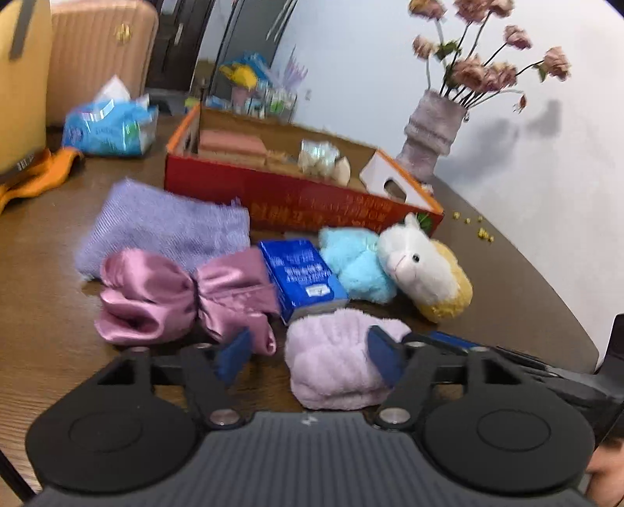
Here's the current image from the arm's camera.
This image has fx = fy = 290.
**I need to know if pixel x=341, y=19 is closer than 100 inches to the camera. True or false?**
true

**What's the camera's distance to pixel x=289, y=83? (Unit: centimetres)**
206.4

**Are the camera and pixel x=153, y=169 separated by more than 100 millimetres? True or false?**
true

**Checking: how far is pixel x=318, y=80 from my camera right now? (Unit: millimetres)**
1658

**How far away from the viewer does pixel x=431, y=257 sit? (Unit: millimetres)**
239

